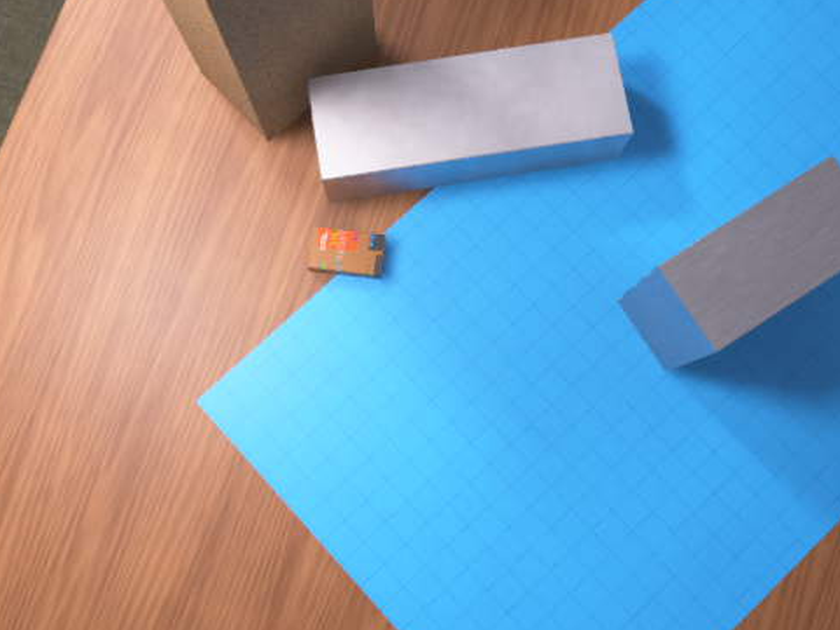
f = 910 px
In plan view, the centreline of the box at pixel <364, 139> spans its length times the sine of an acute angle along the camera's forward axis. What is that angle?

About 9°.

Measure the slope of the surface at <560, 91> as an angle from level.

About 0°.

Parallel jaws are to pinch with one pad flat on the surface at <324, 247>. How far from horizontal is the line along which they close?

About 90°.

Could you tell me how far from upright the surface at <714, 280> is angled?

About 90°.

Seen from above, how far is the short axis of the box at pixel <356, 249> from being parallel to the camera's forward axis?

About 7°.

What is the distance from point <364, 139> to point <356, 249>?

About 7.9 cm.

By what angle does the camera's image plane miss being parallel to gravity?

About 80°.

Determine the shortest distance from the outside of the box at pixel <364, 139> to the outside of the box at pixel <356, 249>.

About 2.2 cm.

